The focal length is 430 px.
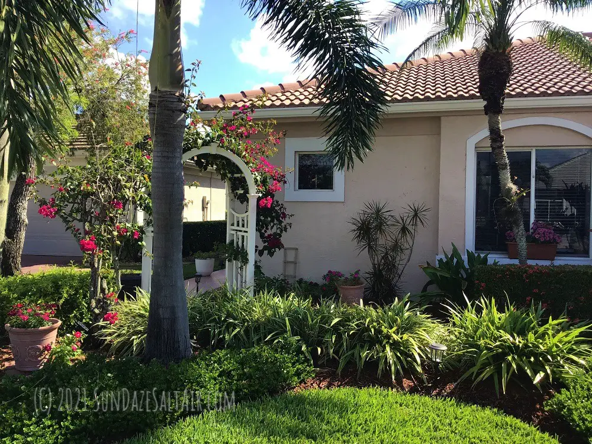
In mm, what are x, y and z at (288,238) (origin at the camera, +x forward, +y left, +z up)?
(8500, 148, -336)

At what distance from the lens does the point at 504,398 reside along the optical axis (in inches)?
155

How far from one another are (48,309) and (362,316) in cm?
388

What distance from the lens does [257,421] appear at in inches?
130

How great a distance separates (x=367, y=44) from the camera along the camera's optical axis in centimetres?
530

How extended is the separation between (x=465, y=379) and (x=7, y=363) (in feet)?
17.1

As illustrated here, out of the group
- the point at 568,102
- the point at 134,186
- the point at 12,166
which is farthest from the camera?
the point at 568,102

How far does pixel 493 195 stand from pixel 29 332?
7503 millimetres

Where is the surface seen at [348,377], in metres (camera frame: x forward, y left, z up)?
(4.47, -0.55, -1.63)

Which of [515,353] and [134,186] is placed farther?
[134,186]

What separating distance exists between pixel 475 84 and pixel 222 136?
16.0 ft

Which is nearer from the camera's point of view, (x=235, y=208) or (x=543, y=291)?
(x=543, y=291)

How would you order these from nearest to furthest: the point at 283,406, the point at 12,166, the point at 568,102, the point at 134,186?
1. the point at 283,406
2. the point at 12,166
3. the point at 134,186
4. the point at 568,102

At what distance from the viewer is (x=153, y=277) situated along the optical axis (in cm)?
433

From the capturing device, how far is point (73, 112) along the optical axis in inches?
258

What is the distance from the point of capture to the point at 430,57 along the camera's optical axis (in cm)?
1090

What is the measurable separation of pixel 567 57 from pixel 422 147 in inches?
115

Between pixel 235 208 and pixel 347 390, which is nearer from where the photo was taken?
pixel 347 390

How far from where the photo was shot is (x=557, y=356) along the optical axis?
13.3ft

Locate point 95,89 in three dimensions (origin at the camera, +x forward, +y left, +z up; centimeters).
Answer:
(1062, 501, 331)

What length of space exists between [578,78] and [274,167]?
5.76m

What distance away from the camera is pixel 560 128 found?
7.38 m

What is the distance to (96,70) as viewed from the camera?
11117 millimetres
